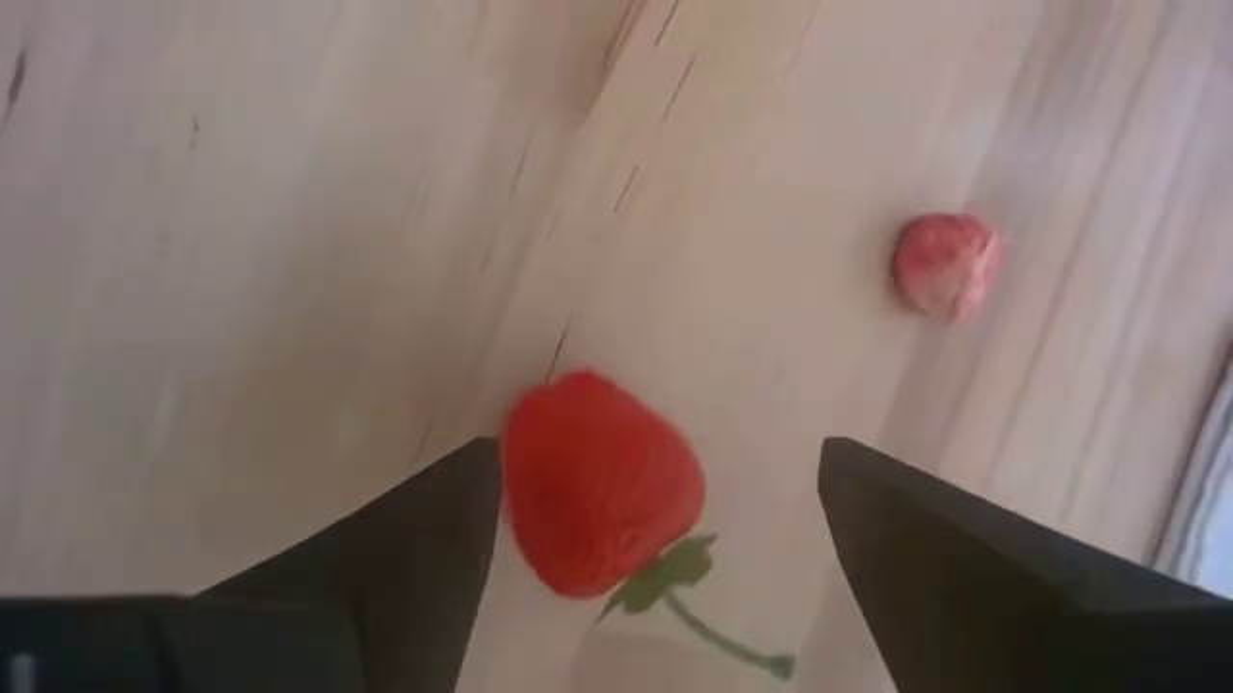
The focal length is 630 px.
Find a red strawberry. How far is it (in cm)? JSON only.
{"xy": [600, 484], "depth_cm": 10.8}
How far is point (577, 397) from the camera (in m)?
0.12
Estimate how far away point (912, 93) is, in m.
0.17
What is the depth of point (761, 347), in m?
0.15
